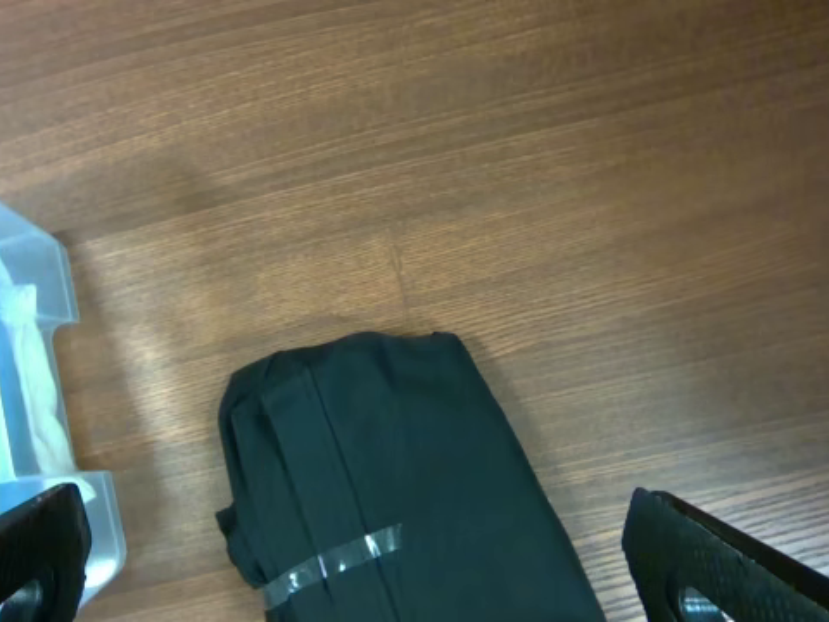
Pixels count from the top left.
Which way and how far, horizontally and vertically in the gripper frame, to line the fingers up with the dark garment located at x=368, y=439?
Left: 0.1in, then down: 4.9in
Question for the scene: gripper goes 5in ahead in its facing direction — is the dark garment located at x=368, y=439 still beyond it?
Yes
